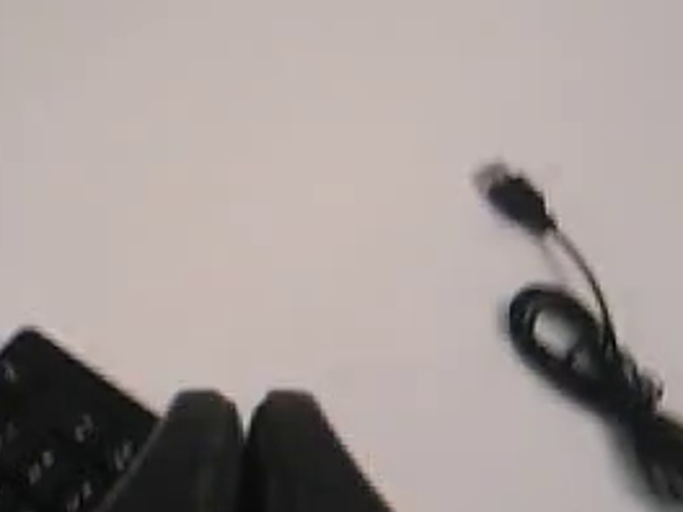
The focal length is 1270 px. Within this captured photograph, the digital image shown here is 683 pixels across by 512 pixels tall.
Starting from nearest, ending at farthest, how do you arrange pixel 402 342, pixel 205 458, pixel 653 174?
pixel 205 458, pixel 402 342, pixel 653 174

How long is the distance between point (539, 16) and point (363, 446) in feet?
0.778

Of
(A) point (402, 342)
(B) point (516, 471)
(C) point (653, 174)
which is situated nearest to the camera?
(B) point (516, 471)

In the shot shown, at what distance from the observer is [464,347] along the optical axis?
480 millimetres

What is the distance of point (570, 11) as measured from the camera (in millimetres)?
593

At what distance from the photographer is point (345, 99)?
0.566 meters

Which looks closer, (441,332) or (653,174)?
(441,332)

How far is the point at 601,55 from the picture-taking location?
57.4 cm

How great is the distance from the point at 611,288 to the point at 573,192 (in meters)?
0.049

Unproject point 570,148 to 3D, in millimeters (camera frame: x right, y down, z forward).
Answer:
(95, -45, 540)

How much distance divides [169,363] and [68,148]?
129 millimetres

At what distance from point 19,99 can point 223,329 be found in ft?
0.563

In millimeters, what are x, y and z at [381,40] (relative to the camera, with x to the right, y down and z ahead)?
(18, -100, 588)

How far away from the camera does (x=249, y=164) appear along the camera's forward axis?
546 millimetres

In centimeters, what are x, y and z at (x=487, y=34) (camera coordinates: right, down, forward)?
(6.6, -10.1, 58.6)

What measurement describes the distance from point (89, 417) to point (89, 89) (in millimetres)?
192

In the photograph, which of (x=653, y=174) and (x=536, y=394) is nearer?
(x=536, y=394)

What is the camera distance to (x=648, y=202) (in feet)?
1.703

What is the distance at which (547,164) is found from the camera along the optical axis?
1.756 ft

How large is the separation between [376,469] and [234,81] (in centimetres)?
20.9

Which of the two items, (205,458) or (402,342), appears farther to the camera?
(402,342)

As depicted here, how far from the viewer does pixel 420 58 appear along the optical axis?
1.901 feet

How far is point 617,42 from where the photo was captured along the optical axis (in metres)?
0.578
